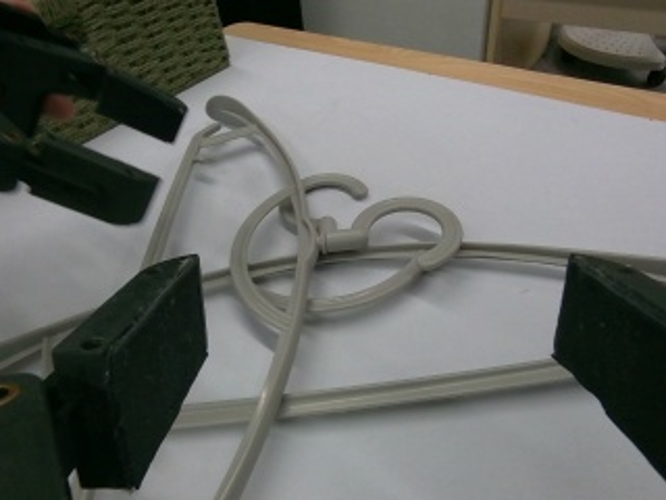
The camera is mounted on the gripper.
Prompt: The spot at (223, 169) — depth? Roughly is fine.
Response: 37 centimeters

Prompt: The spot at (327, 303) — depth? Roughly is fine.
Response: 25 centimeters

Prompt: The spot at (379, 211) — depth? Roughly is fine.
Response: 29 centimeters

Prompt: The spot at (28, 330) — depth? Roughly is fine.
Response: 27 centimeters

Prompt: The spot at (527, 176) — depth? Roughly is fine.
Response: 32 centimeters

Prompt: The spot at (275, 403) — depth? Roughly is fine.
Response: 20 centimeters

